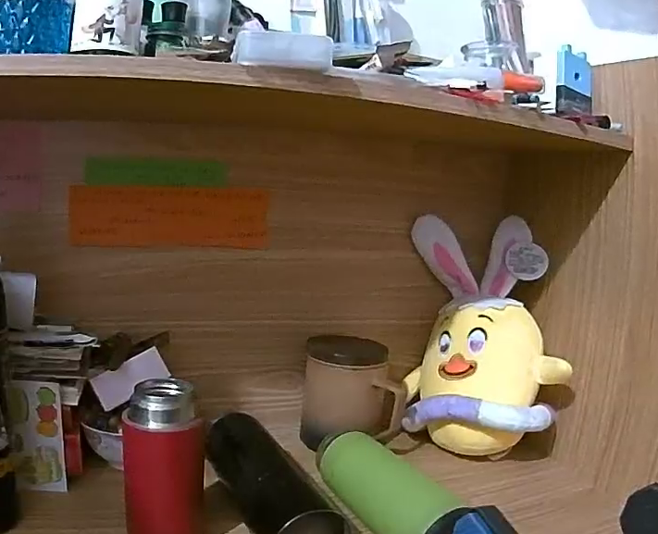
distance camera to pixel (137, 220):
56.0 cm
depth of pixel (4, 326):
36.2 cm
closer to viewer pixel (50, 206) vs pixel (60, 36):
Pixel (60, 36)
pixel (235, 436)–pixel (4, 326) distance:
22.2 cm
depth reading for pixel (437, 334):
65.2 cm
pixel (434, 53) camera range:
69.6 cm
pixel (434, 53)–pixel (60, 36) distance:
48.5 cm
